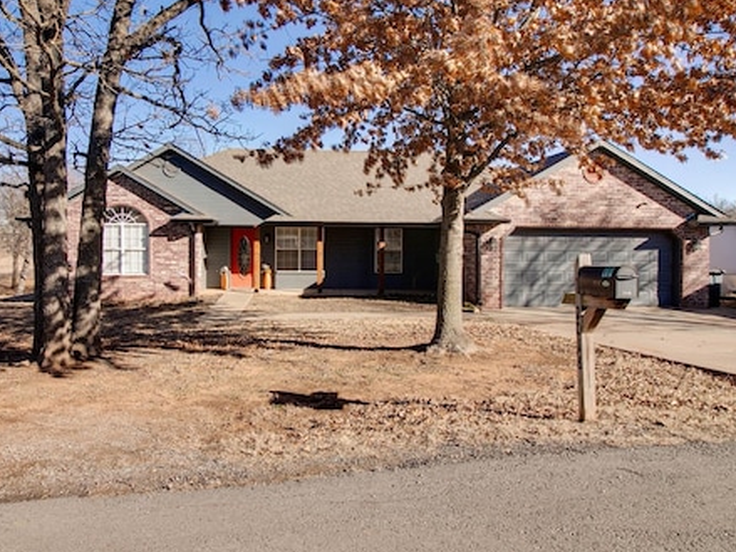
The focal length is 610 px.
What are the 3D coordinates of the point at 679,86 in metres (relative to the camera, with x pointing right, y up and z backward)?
(4.06, 2.48, -8.13)

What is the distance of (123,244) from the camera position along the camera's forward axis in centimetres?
1870

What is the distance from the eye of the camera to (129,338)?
449 inches

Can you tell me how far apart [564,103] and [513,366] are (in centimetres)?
378

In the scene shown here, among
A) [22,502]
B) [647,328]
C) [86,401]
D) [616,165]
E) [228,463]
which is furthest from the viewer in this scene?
[616,165]

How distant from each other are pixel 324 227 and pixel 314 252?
3.47 feet

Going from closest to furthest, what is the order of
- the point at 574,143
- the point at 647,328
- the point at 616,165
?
the point at 574,143 < the point at 647,328 < the point at 616,165

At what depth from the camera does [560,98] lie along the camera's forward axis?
7589mm

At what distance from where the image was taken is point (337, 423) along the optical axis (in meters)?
5.98

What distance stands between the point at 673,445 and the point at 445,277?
521 cm

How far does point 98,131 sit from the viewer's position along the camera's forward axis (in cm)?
913

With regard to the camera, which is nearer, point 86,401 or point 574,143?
point 86,401

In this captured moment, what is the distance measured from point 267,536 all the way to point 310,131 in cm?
719

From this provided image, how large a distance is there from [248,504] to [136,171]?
1732 centimetres

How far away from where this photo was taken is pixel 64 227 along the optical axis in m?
8.78

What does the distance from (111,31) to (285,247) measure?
42.4 feet

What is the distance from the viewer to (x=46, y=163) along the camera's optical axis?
8549 mm

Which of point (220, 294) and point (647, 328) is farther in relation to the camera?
point (220, 294)

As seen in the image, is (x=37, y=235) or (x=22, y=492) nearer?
(x=22, y=492)

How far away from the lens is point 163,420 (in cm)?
608

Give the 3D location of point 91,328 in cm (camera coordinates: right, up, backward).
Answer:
(-429, -80, -921)

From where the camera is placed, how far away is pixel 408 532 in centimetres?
364

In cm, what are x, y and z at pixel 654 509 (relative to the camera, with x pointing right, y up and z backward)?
(183, -149, -402)
